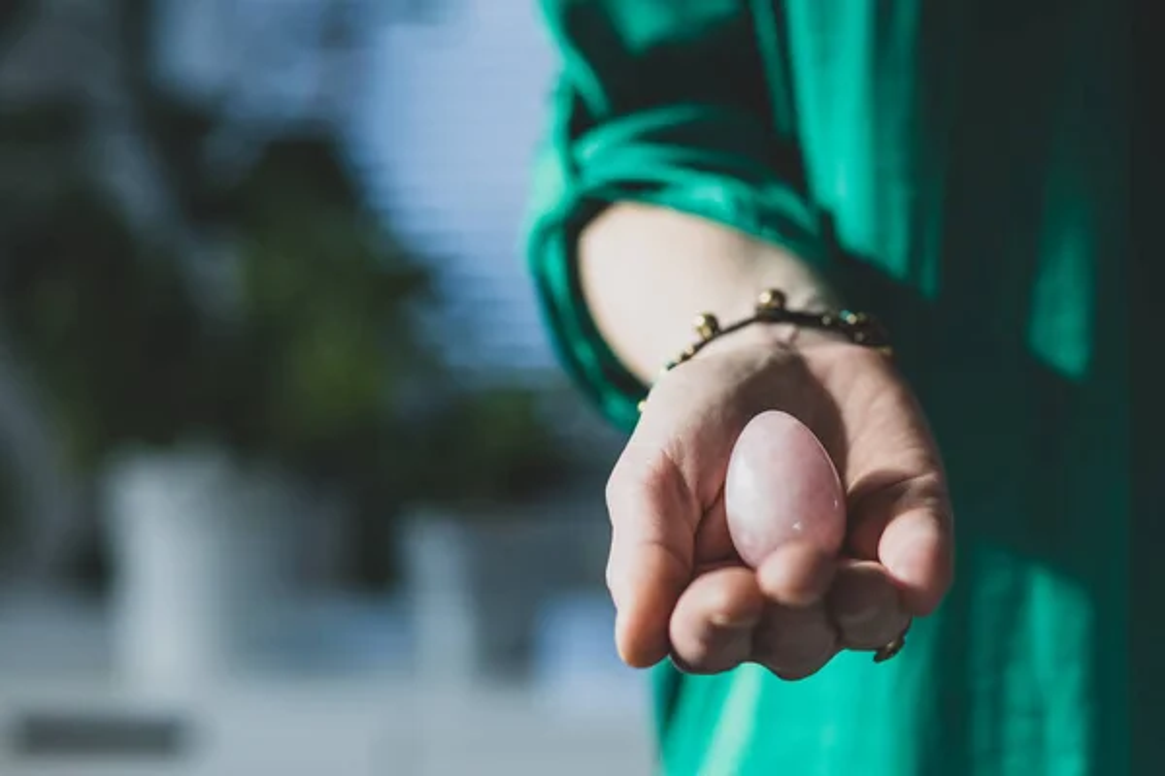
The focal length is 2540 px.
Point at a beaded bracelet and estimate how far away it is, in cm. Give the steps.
Pixel: (783, 315)
Edges: (665, 365), (878, 323)
Size in the image = sqrt((878 - 665)**2 + (365 - 323)**2) = 217 px
True size ~ 5.9 cm
Distance = focal length * true size / size in the image = 2540 * 5.9 / 217 = 69.1 cm
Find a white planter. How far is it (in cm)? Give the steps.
Pixel: (193, 565)
Edges: (177, 693), (208, 449)
Size in the image = sqrt((208 - 177)**2 + (693 - 449)**2) = 246 px
True size ~ 19.7 cm
Distance = focal length * true size / size in the image = 2540 * 19.7 / 246 = 203.4 cm
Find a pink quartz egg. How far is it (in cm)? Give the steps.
Pixel: (781, 489)
Edges: (767, 412), (791, 540)
Size in the image = sqrt((791 - 767)**2 + (540 - 412)**2) = 130 px
True size ~ 3.1 cm
Distance = focal length * true size / size in the image = 2540 * 3.1 / 130 = 60.6 cm
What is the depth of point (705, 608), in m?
0.569
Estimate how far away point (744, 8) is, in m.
0.747
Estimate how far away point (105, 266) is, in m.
2.062
